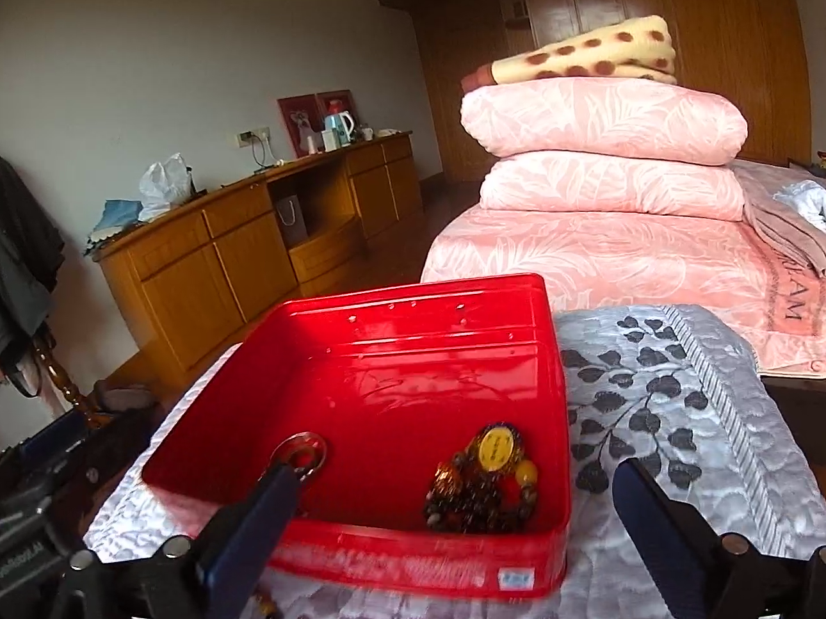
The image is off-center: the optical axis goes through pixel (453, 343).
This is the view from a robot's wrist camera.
In the camera's frame, with x right, y down, z forward, what is the (x, y, z) position of the yellow oval pendant in centimeters? -> (2.6, 6.0, 23.4)
